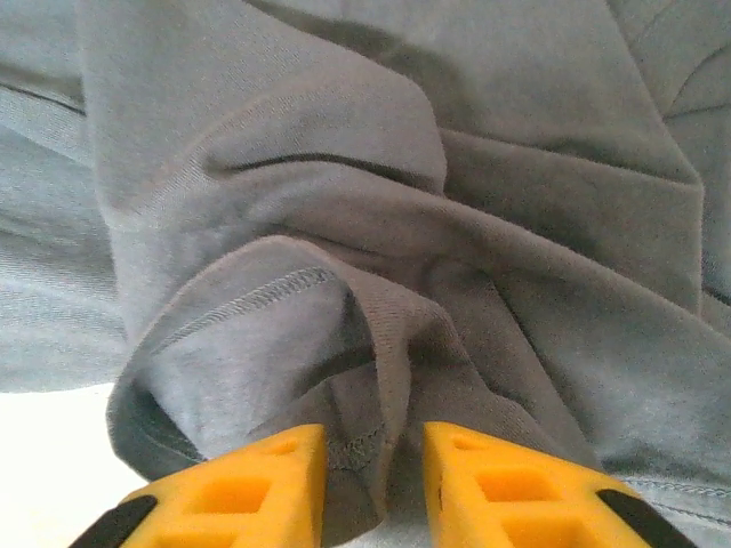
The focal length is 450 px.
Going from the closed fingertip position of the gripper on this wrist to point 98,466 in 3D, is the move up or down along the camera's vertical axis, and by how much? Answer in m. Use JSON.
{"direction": "down", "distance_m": 0.042}

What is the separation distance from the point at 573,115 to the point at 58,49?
0.549 ft

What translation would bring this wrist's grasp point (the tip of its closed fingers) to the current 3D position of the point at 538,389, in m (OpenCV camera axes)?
(0.043, -0.005, 0.022)

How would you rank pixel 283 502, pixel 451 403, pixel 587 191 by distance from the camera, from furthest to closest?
pixel 587 191 → pixel 451 403 → pixel 283 502

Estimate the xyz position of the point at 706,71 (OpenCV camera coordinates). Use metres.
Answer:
(0.122, -0.073, 0.160)

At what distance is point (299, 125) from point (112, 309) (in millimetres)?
90

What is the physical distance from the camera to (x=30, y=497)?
0.179m

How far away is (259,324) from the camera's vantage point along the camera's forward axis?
11.5 centimetres

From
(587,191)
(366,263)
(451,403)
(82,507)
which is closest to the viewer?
(451,403)

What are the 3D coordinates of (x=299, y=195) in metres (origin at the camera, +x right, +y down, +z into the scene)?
(-0.018, -0.021, 0.119)

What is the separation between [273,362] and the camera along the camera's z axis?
0.379 ft

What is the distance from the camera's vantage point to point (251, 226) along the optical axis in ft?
0.405

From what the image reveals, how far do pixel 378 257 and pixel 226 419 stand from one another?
2.41 inches

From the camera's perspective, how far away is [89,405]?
17.6 cm

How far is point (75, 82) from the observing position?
0.136 m

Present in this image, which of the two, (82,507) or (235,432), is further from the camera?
(82,507)

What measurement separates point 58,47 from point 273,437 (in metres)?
0.138

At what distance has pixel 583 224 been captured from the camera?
0.488 ft

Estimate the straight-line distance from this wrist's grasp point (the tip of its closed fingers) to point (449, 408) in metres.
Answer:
0.020

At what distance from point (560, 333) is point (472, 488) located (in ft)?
0.258

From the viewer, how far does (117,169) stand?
0.401 ft

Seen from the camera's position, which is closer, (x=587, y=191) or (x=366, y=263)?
(x=366, y=263)

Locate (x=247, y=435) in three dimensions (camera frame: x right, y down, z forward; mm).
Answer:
(-32, 43, 118)

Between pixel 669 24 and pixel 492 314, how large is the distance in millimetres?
127

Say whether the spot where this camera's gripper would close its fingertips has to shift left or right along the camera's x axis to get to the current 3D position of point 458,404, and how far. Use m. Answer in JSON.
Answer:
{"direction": "right", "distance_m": 0.019}

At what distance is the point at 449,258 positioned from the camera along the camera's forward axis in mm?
131

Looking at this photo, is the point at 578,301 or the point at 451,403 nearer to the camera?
the point at 451,403
